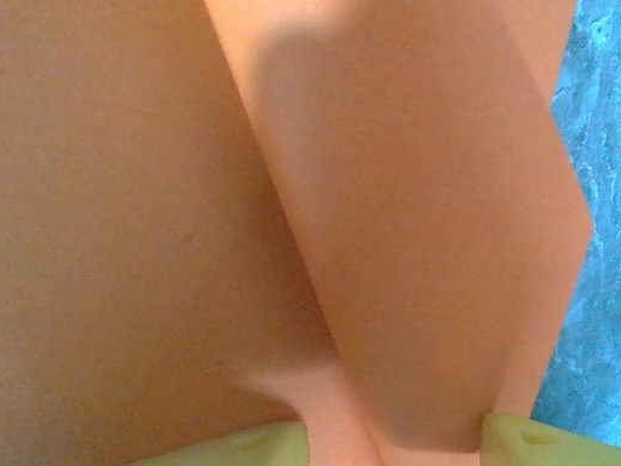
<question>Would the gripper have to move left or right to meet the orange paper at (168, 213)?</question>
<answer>Left</answer>
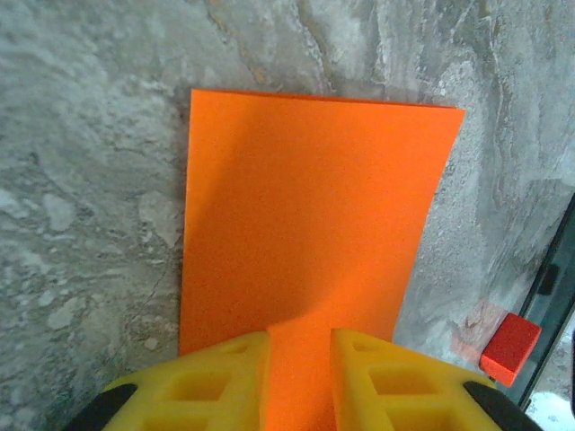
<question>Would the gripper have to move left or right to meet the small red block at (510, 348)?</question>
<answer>Right</answer>
